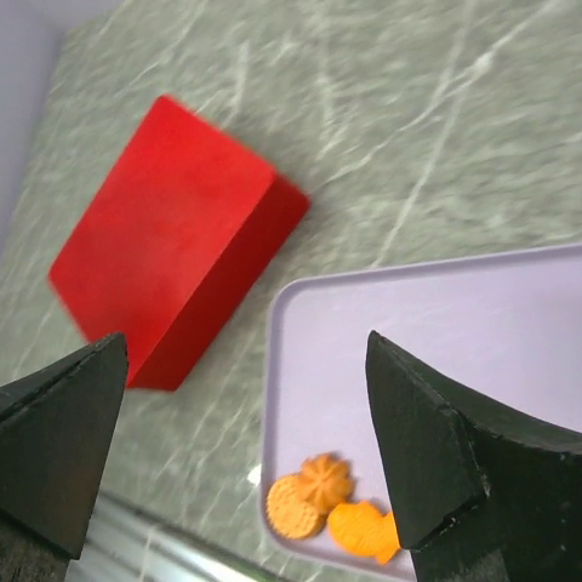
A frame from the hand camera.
- closer object to fingertips the box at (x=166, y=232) vs the tray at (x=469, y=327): the tray
